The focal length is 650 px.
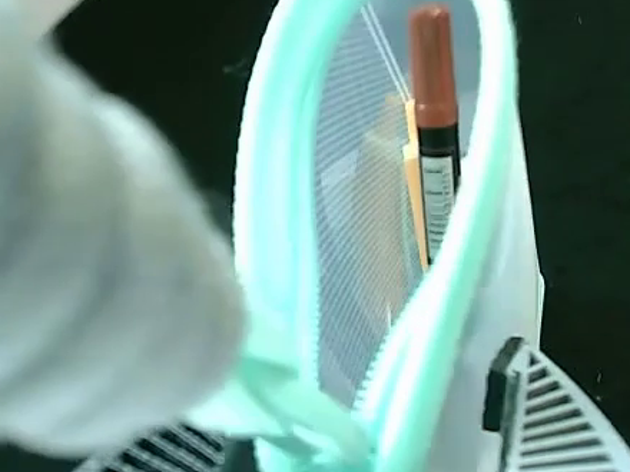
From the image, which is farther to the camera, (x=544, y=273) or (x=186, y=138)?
(x=186, y=138)

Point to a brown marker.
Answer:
(433, 93)

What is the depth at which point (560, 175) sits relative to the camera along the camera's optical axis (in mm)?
329

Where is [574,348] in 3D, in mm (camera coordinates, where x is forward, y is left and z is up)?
(298, -122, -53)

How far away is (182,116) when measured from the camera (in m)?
0.44

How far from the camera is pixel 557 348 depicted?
0.30m

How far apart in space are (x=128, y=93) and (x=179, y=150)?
7.0 cm

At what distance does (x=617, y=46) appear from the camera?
1.114 ft

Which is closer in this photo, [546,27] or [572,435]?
[572,435]

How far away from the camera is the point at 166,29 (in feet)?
1.55

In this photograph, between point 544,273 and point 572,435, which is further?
point 544,273

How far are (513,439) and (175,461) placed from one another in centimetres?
5.2

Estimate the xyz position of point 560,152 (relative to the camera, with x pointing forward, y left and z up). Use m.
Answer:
(0.333, -0.127, 0.043)

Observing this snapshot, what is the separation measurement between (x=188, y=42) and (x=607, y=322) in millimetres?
329

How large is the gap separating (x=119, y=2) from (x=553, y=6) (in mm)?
313

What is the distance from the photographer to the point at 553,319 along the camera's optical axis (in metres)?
0.31

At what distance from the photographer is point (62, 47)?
1.661 feet

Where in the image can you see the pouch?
[454, 351]

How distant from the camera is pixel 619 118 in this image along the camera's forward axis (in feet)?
1.07

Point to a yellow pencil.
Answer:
[415,208]
